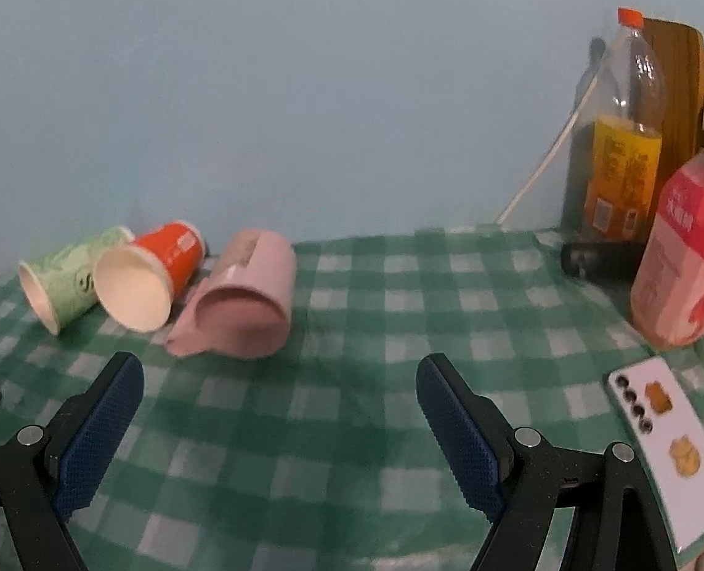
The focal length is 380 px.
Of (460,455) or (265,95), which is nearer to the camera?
(460,455)

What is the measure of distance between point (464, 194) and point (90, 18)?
44.7cm

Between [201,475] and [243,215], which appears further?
[243,215]

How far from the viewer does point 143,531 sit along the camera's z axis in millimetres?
170

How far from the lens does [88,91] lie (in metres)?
0.291

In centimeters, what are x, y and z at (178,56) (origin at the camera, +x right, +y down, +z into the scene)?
(-15.8, -22.1, 28.9)

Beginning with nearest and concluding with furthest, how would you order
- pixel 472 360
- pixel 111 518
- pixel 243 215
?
pixel 111 518
pixel 472 360
pixel 243 215

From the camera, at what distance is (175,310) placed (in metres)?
0.342

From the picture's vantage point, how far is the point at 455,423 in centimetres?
9.2

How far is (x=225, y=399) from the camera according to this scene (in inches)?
10.22

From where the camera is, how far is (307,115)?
0.342m

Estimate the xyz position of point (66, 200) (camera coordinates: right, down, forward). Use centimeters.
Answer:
(-34.8, -10.2, 36.2)

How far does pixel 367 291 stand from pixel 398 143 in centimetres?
15.3

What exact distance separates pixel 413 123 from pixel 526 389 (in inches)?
10.40

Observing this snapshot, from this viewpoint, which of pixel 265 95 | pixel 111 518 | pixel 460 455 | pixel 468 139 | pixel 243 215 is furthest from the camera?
pixel 243 215

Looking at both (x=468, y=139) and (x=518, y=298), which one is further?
(x=468, y=139)

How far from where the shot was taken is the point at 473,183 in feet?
1.295

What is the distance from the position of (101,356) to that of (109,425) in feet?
0.889

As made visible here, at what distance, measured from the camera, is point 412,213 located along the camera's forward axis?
1.355ft

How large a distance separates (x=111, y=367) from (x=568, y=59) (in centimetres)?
46.1

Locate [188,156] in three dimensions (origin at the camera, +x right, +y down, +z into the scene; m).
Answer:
(-0.168, -0.135, 0.353)

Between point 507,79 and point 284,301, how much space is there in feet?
1.021

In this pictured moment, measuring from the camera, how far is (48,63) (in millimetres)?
260
